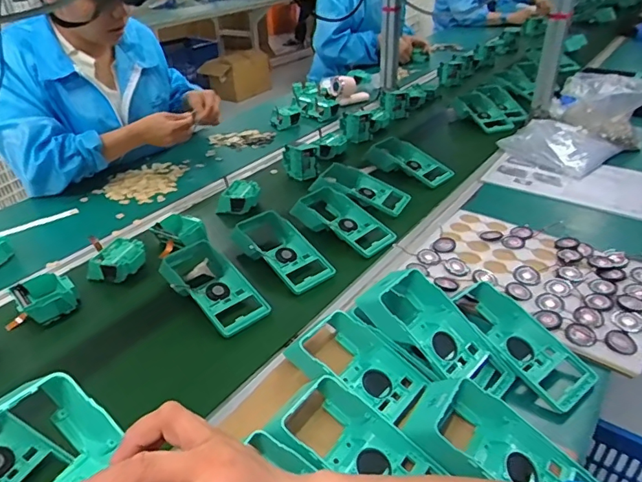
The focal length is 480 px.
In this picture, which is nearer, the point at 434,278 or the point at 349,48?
the point at 434,278

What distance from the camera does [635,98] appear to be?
1218mm

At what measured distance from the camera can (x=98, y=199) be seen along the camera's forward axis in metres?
1.036

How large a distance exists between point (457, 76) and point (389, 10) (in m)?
0.396

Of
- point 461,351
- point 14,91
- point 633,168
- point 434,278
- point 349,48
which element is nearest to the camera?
point 461,351

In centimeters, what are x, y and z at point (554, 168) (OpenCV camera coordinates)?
(51.4, -16.0, 109.0)

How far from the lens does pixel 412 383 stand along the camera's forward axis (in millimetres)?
560

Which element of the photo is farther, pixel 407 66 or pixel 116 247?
pixel 407 66

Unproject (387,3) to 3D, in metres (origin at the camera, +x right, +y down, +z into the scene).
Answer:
(0.198, -0.702, 1.450)

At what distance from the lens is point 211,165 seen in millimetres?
1216

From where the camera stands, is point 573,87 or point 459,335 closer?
point 459,335

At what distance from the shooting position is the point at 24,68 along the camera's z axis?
99.7 cm

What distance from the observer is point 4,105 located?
990 millimetres

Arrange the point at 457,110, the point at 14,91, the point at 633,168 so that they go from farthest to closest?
the point at 457,110 → the point at 633,168 → the point at 14,91

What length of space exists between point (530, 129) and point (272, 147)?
64.3 centimetres

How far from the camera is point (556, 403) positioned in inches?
21.77

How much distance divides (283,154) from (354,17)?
41.88 inches

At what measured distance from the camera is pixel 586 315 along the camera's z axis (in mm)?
670

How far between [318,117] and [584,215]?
763mm

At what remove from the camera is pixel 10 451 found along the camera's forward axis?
1.613 ft

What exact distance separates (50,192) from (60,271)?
1.103ft

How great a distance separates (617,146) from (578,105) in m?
0.136

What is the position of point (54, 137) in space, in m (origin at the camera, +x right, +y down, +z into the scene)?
(-0.565, -0.218, 1.005)
